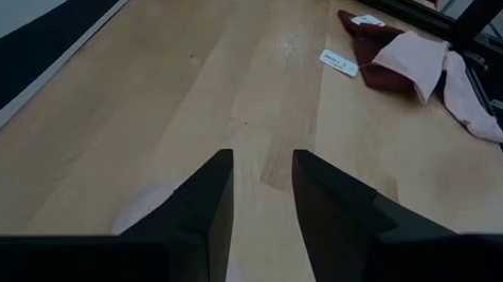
* **the pink garment at (417, 57) offset from fingertips along pointing direction (cm):** 33.8
* **the pink garment at (417, 57) lateral offset from jaws (cm; use signs: + is right):** 22.5
